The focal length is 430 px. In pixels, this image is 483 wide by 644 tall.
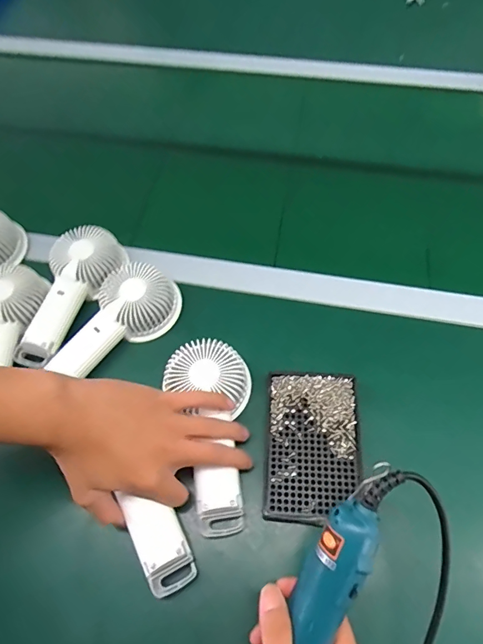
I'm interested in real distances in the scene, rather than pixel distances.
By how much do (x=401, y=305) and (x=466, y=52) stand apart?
685 mm

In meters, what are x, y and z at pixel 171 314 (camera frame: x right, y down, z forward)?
(-0.078, -0.008, 0.481)

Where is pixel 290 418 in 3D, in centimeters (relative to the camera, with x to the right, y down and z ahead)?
(4.8, 9.5, 42.1)

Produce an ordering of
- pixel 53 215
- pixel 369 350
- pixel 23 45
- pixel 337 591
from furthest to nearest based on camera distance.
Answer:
pixel 53 215 > pixel 23 45 > pixel 369 350 > pixel 337 591

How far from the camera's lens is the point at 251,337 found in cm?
45.4

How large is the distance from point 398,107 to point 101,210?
2.484 feet

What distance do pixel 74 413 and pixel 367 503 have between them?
0.220 m

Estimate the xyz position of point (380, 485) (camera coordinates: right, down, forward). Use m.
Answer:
(0.097, 0.114, 0.300)

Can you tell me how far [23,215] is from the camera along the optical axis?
1.001 m

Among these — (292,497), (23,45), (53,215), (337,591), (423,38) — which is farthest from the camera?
(53,215)

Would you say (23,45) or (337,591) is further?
(23,45)

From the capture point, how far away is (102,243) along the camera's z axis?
512 millimetres

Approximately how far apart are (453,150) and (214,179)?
48.0cm

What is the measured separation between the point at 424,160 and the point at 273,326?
0.547m

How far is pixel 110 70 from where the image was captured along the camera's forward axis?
0.694 meters

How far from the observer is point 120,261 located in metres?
0.517

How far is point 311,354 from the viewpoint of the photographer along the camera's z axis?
1.510ft

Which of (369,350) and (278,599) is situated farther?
(369,350)

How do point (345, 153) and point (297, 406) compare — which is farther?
point (345, 153)

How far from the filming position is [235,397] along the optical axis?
0.417m

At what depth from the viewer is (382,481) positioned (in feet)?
0.988

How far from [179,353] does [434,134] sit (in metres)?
0.654

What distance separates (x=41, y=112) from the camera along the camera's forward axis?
26.84 inches
